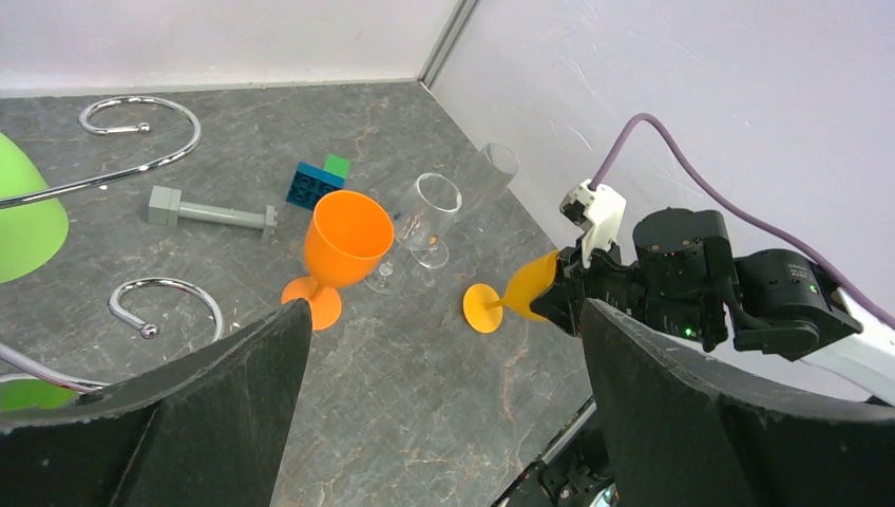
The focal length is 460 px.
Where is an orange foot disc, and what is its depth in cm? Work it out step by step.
Location: (330, 312)
Edges: (291, 282), (336, 319)
Size in pixels = √((336 − 291)² + (319 − 282)²) = 58 px
Real size ≈ 7.4 cm
Depth = focal length × real size / size in pixels = 460 × 7.4 / 58 = 58.7 cm
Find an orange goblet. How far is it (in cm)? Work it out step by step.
Location: (349, 238)
Edges: (306, 237), (362, 278)
Size in pixels = √((362 − 306)² + (278 − 237)²) = 69 px
Real size ≈ 6.8 cm
Depth = focal length × real size / size in pixels = 460 × 6.8 / 69 = 45.3 cm
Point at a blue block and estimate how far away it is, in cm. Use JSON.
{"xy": [315, 182], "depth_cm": 60.7}
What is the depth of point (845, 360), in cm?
37.2
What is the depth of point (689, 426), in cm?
8.3
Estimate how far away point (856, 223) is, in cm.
60.6
